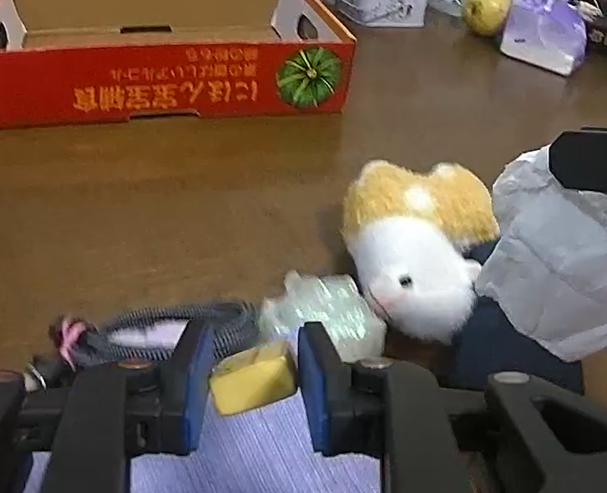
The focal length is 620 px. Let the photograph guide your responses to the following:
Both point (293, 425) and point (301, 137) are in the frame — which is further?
point (301, 137)

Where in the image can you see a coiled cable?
[169,327]

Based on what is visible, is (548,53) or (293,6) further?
(548,53)

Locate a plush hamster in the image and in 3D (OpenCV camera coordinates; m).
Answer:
(415, 252), at (0.061, 0.004, 0.335)

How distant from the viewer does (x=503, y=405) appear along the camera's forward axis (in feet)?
0.288

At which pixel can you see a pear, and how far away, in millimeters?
(488, 7), 762 millimeters

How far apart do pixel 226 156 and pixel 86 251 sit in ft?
0.486

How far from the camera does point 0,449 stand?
76 mm

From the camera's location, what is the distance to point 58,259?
36.3 cm

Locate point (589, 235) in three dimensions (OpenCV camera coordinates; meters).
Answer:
(0.095, -0.002, 0.192)

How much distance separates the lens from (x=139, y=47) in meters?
0.458

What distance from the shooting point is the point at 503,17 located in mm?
759

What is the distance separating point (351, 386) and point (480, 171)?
43.3 centimetres

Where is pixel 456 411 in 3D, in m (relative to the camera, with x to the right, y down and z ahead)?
(0.025, 0.027, 0.096)

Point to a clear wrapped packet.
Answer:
(331, 309)

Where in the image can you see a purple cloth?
[244, 452]

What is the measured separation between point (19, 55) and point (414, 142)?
0.337 m

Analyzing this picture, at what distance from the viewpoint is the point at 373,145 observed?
1.706 ft

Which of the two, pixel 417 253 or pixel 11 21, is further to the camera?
pixel 11 21

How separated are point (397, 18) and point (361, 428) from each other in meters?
0.765

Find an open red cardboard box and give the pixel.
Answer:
(160,93)

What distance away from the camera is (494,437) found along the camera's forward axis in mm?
91

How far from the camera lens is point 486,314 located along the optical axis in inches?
12.65
